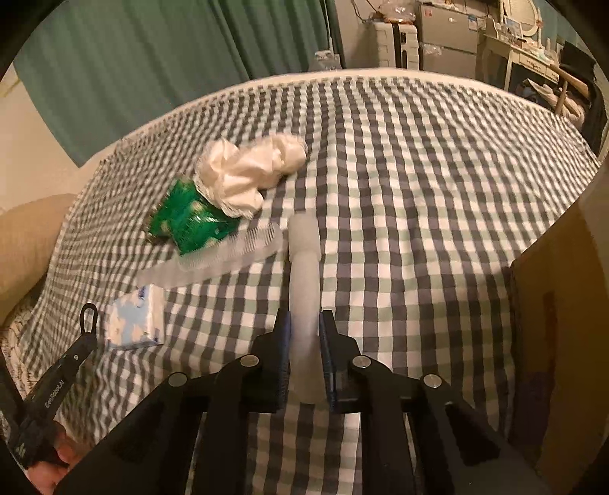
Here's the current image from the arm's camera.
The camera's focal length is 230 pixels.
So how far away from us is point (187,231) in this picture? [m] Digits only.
0.187
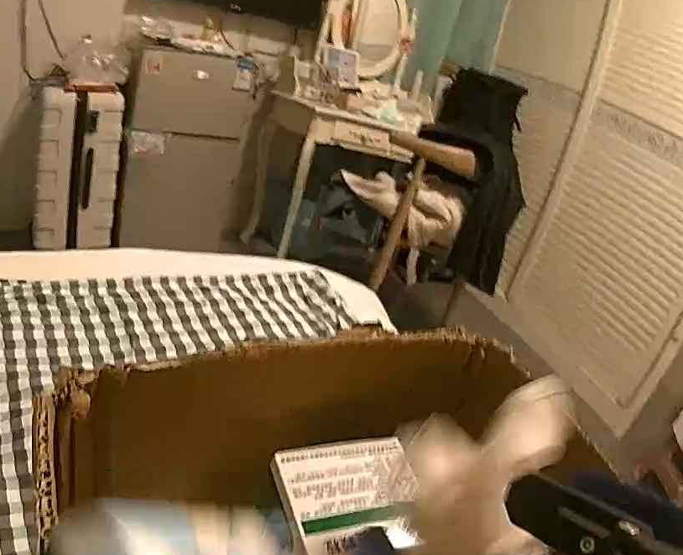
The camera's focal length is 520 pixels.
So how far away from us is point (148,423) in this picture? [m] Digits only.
0.206
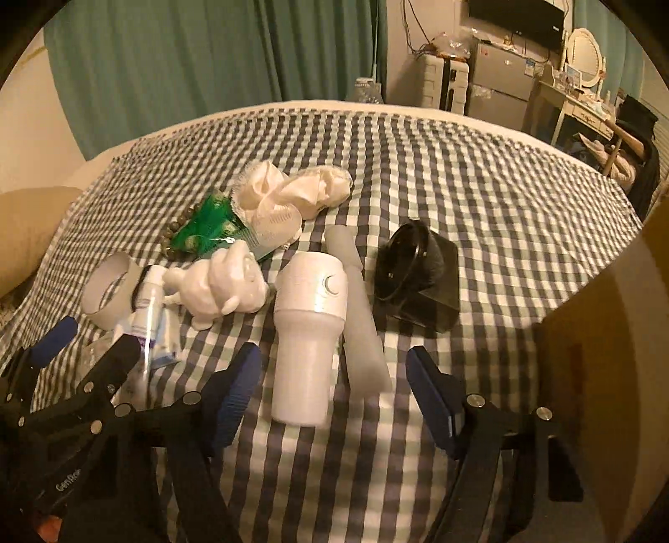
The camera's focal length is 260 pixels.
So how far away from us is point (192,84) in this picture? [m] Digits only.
0.864
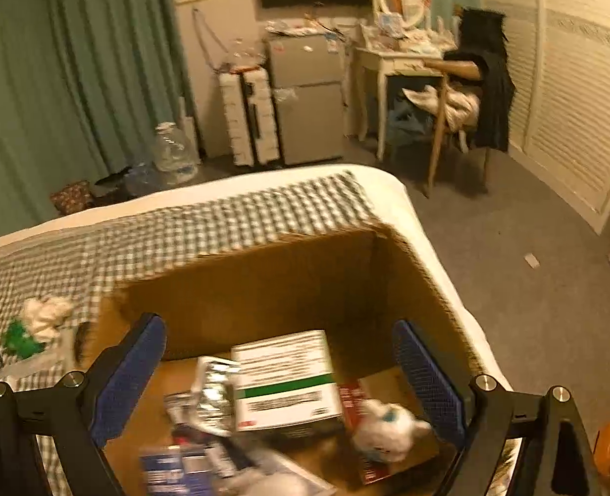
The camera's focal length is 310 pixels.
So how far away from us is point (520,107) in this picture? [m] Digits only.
1.577
